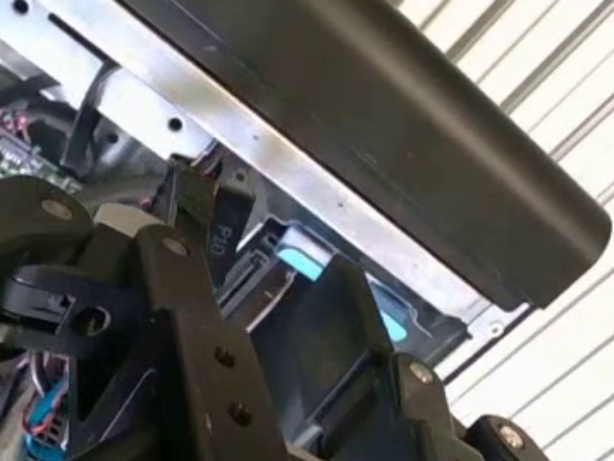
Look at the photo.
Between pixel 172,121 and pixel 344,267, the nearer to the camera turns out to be pixel 344,267.
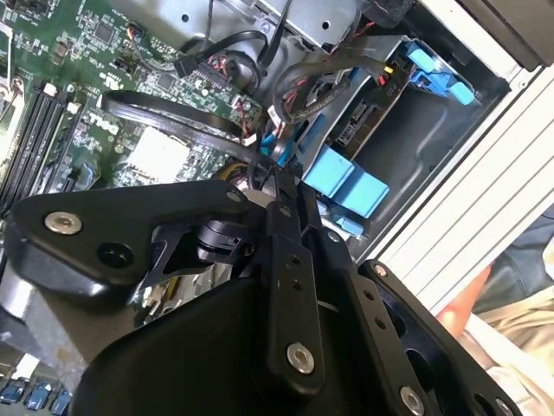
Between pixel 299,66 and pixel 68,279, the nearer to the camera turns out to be pixel 68,279.
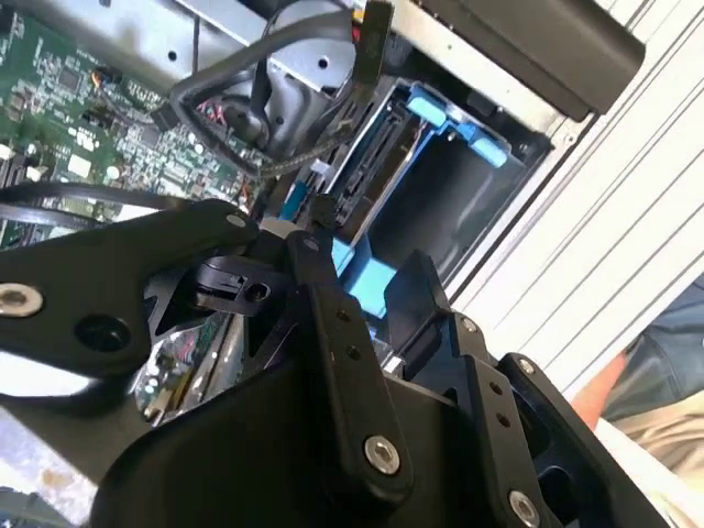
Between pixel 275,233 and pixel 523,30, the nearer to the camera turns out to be pixel 275,233.
